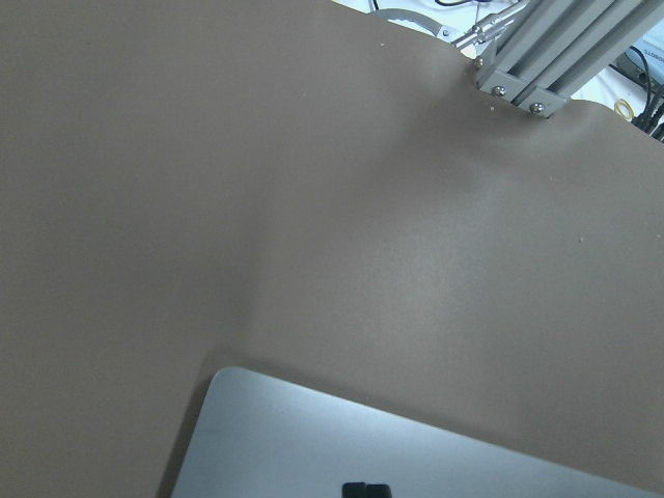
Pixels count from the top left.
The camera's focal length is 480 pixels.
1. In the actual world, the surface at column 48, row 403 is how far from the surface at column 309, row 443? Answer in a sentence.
A straight line from the surface at column 48, row 403 to the surface at column 309, row 443 would be 12.7 cm long.
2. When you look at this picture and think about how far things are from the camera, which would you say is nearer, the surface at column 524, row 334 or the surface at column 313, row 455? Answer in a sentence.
Of the two, the surface at column 524, row 334 and the surface at column 313, row 455, the one nearest the camera is the surface at column 313, row 455.
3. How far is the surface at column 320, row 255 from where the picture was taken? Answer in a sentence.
From the lens, the surface at column 320, row 255 is about 28.9 cm away.
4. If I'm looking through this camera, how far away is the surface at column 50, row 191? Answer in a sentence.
The camera's distance to the surface at column 50, row 191 comes out to 25.7 cm.
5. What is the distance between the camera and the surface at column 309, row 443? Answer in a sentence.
Along the camera's viewing axis, the surface at column 309, row 443 is 24.8 cm out.
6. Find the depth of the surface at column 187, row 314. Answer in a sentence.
The range from the camera to the surface at column 187, row 314 is 25.8 cm.
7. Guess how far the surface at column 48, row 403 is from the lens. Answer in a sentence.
The distance from the camera to the surface at column 48, row 403 is 22.8 cm.
